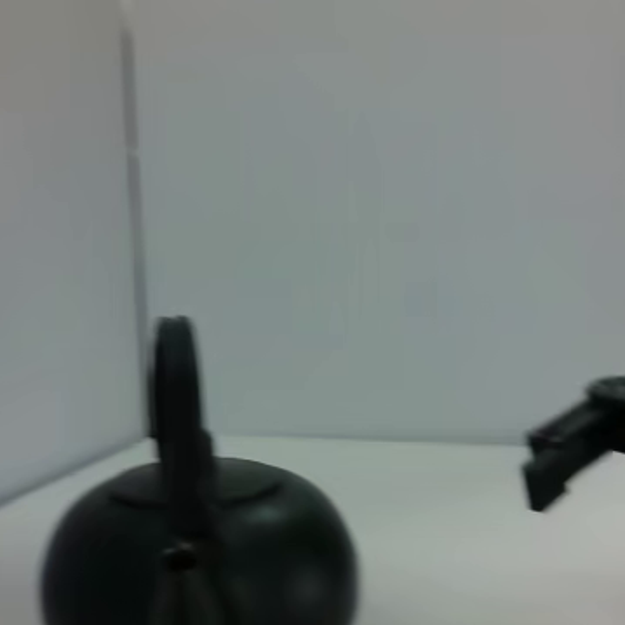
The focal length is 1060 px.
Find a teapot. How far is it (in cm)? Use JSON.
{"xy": [199, 575], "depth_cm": 39.5}
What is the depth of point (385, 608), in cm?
54.5
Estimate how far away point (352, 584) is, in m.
0.43
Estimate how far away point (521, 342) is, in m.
0.82
